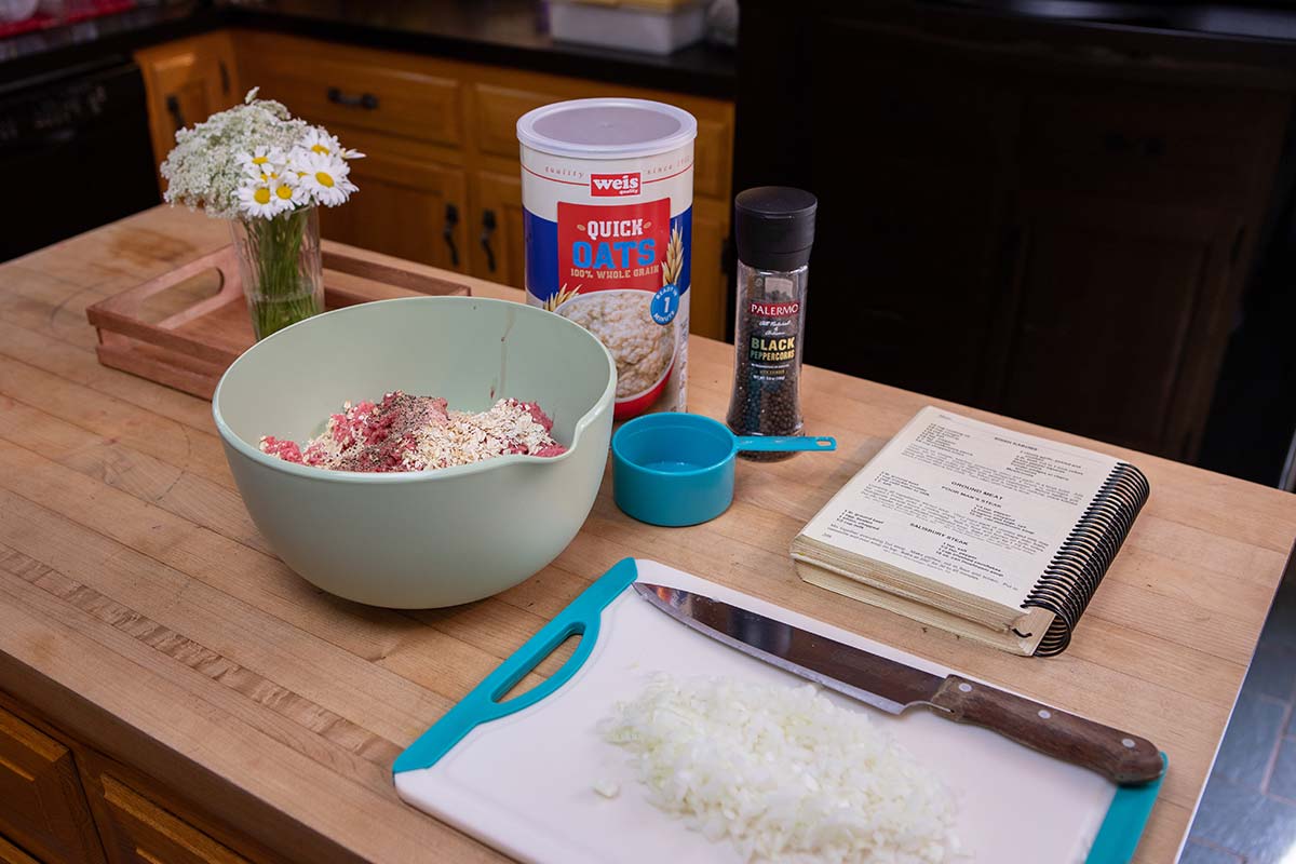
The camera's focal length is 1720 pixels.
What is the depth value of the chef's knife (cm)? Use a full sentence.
From where the picture was taken, the chef's knife is about 101.8 centimeters away.
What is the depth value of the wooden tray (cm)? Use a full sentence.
From where the picture was taken, the wooden tray is about 147.6 centimeters away.
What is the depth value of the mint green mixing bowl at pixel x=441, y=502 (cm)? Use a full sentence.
From where the picture was taken, the mint green mixing bowl at pixel x=441, y=502 is about 100.9 centimeters away.
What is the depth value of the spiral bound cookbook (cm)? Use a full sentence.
From where the picture was taken, the spiral bound cookbook is about 113.0 centimeters away.
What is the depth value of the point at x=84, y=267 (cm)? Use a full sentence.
From where the picture was taken, the point at x=84, y=267 is about 156.1 centimeters away.
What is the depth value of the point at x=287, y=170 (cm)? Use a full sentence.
From where the picture was taken, the point at x=287, y=170 is about 127.9 centimeters away.
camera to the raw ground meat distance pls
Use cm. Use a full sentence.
Seen from the camera, the raw ground meat lies at a depth of 112.5 centimeters.
